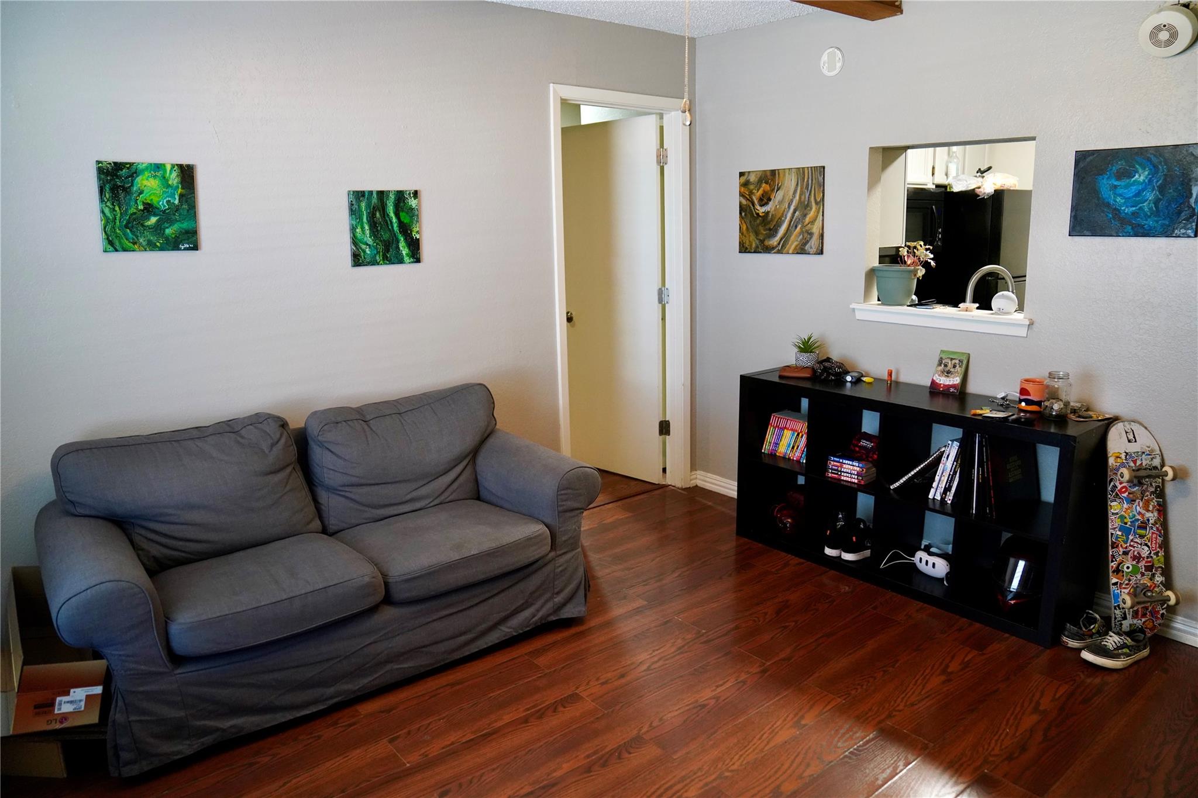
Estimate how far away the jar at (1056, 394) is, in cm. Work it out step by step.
Opposite edges: (1059, 370), (1055, 418)
Real size across the view ≈ 17.4 cm
Size in pixels = √((1059 − 1055)² + (418 − 370)²) = 48 px
Focal length ≈ 800 px
Depth = focal length × real size ÷ size in pixels = 800 × 17.4 ÷ 48 = 290.0 cm
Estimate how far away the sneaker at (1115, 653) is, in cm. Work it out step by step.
Opposite edges: (1083, 648), (1149, 654)
Real size across the view ≈ 22.6 cm
Size in pixels = √((1149 − 1083)² + (654 − 648)²) = 66 px
Depth = focal length × real size ÷ size in pixels = 800 × 22.6 ÷ 66 = 273.9 cm
